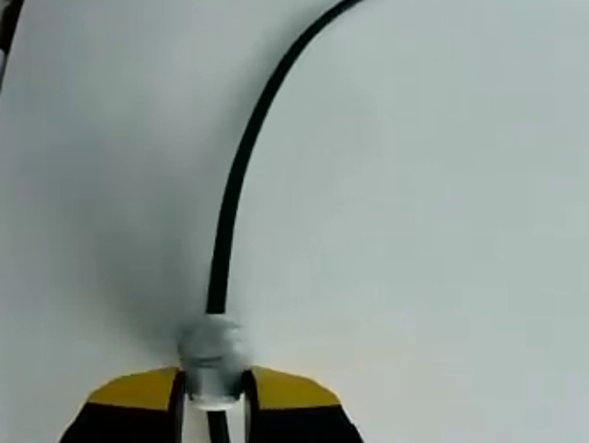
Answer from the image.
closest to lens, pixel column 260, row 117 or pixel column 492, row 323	pixel column 492, row 323
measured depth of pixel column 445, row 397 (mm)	121
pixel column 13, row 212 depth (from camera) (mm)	139
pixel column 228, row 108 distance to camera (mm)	165
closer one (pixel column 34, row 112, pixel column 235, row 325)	pixel column 235, row 325
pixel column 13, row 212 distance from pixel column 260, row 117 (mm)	125
